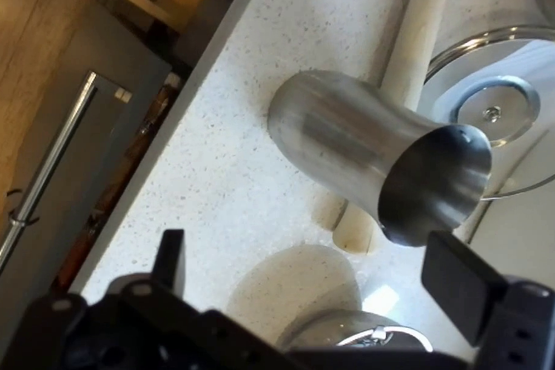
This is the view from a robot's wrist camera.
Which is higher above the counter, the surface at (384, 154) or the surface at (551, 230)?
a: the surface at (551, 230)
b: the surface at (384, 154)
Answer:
b
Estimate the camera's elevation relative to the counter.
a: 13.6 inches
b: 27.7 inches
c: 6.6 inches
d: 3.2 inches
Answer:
a
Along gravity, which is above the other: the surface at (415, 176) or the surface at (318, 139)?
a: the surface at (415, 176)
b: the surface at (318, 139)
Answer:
a
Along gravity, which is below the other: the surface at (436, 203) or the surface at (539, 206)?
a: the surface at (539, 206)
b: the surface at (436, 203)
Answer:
a
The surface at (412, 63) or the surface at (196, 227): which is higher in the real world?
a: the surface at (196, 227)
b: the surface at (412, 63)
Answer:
b
